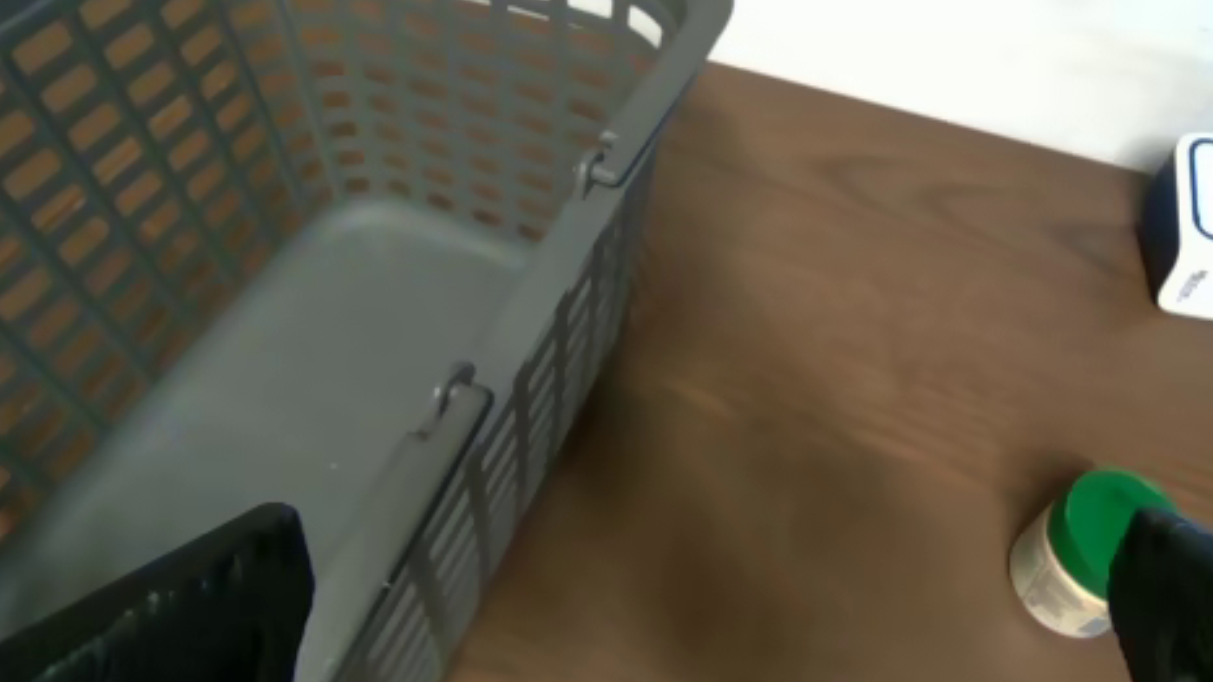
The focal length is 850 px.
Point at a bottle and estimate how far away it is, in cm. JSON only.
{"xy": [1065, 550], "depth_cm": 44.1}
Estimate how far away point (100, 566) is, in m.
0.445
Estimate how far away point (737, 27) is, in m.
0.755
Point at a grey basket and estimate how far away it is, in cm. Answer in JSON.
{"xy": [272, 92], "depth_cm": 51.6}
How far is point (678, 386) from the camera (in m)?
0.565
